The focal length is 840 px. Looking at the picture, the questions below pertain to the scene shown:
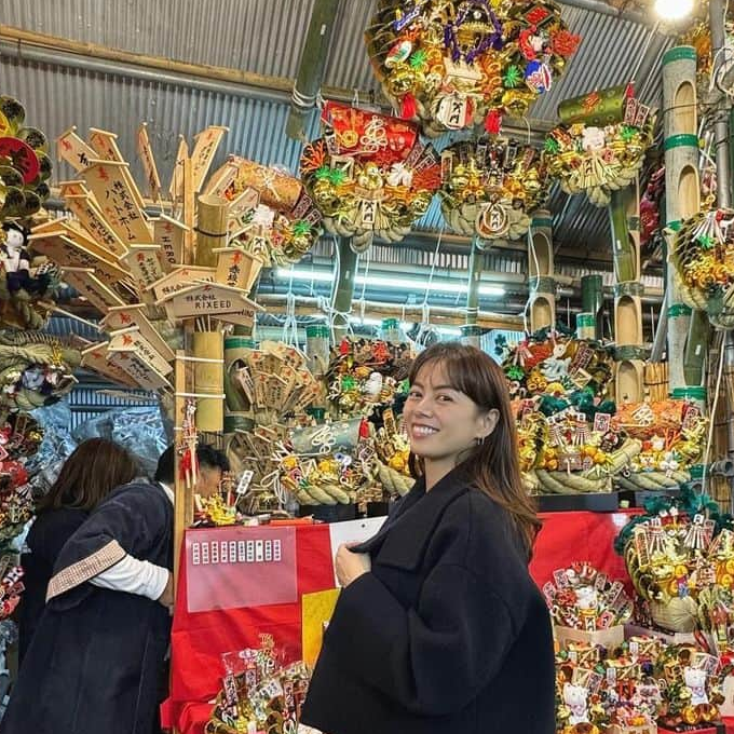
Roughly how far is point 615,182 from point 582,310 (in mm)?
1668

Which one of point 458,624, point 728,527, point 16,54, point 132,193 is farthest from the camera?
point 16,54

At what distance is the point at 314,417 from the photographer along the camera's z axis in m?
3.46

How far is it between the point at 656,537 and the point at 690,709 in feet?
2.20

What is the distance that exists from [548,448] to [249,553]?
1.21 meters

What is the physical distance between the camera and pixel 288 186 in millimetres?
3821

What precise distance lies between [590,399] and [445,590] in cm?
206

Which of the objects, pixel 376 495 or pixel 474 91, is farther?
pixel 474 91

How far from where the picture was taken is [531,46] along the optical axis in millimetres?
3686

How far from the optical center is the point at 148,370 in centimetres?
276

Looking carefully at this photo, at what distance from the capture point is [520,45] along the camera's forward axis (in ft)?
12.1

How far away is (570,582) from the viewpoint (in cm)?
292

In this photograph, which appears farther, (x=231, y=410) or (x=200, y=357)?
(x=231, y=410)

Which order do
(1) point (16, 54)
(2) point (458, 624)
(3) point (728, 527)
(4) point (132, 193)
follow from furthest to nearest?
(1) point (16, 54), (3) point (728, 527), (4) point (132, 193), (2) point (458, 624)

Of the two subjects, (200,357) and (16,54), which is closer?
(200,357)

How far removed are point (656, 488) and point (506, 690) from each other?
6.98ft

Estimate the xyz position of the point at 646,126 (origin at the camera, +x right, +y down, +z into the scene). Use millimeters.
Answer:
(1338, -1152, 3932)

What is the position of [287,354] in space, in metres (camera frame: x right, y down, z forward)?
(-0.32, -0.05, 3.49)

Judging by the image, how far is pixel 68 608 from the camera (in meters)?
2.63

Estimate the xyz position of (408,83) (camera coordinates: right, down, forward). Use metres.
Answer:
(0.18, -1.22, 3.61)

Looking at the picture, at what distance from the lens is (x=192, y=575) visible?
262 cm

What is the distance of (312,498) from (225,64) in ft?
8.13

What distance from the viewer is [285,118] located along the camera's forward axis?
4.76 metres
